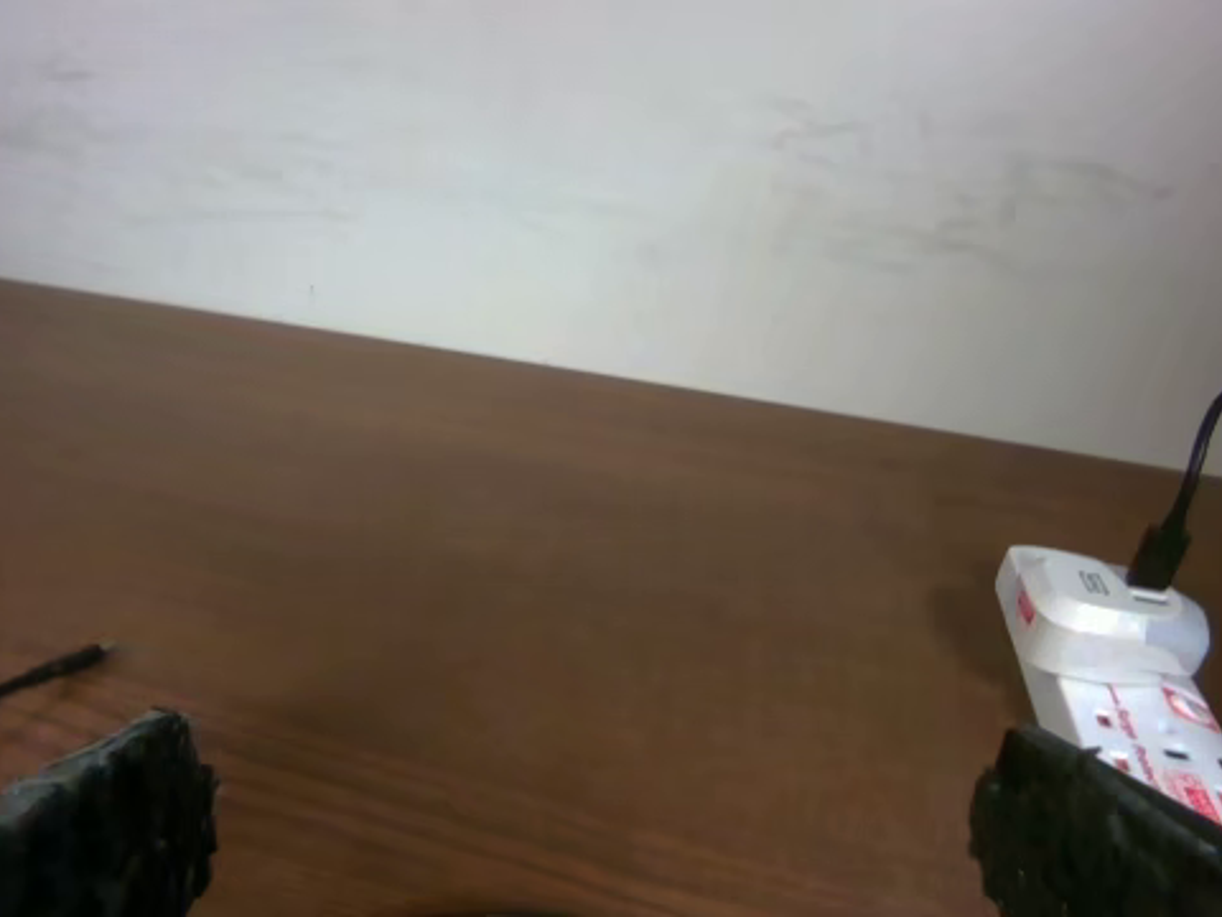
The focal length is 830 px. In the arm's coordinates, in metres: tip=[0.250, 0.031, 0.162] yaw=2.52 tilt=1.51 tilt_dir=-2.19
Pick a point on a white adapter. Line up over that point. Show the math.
White adapter: at (1108, 638)
Going straight down, the gripper lands: below the image
Offset right in the image ≈ 0.210 m
Offset up in the image ≈ 0.190 m
Image right, in the arm's axes = (cos(yaw), sin(yaw)) = (cos(2.52), sin(2.52)) = (-0.813, 0.582)
Image up, in the arm's axes = (-sin(yaw), cos(yaw)) = (-0.582, -0.813)
Move = offset right × image right + offset up × image up = 0.210 × (-0.813, 0.582) + 0.190 × (-0.582, -0.813) = (-0.281, -0.032) m
New position = tip + move = (0.250, 0.031) + (-0.281, -0.032) = (-0.031, -0.001) m
Distance to move = √((-0.281)² + (-0.032)²) = 0.283 m
Lined up before the move (within 0.02 m)? 0.283 ≥ 0.02, so no
